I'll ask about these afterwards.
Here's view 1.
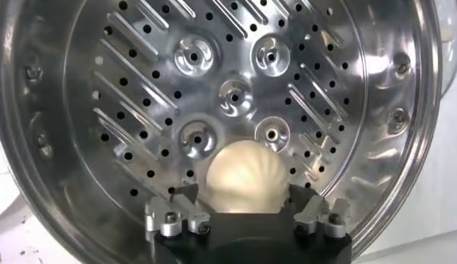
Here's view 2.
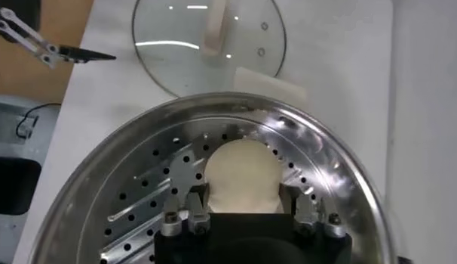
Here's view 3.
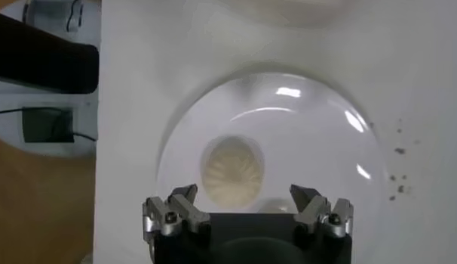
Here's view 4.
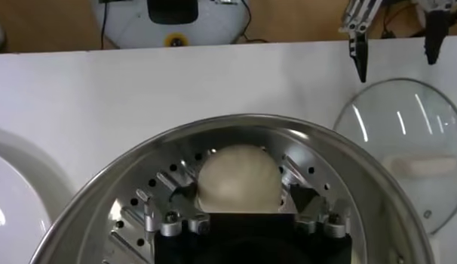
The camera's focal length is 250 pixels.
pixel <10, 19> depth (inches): 40.3
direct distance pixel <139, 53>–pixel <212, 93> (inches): 4.6
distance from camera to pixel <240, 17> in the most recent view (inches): 36.9
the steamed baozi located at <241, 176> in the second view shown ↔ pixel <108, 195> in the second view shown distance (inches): 4.9
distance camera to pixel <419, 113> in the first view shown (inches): 7.9
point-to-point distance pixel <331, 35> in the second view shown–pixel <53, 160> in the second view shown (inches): 21.2
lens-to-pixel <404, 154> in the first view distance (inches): 8.0
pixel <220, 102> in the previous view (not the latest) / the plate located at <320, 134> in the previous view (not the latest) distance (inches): 5.8
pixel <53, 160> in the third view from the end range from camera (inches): 14.8
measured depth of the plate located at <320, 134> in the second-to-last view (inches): 13.7
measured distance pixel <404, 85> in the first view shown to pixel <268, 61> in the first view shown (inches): 4.7
